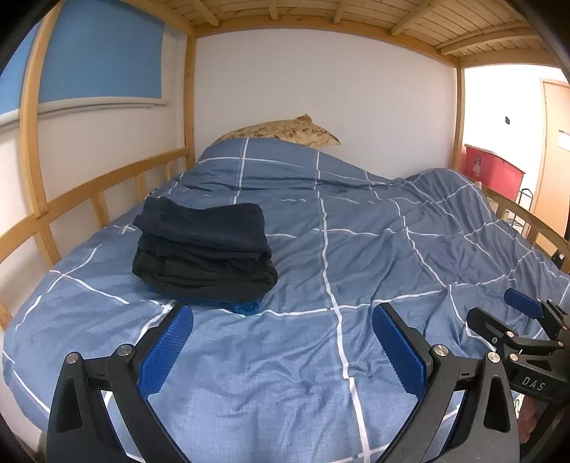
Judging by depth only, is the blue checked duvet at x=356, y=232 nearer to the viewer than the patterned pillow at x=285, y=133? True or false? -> True
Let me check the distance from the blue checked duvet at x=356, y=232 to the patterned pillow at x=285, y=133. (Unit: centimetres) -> 59.3
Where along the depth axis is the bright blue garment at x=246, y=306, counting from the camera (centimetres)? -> 37.3
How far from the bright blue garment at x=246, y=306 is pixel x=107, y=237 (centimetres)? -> 52.7
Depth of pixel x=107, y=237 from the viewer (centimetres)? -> 53.0
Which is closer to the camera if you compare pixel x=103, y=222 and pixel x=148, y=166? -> pixel x=103, y=222
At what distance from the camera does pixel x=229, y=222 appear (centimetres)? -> 38.7
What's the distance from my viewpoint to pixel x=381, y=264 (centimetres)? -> 52.9
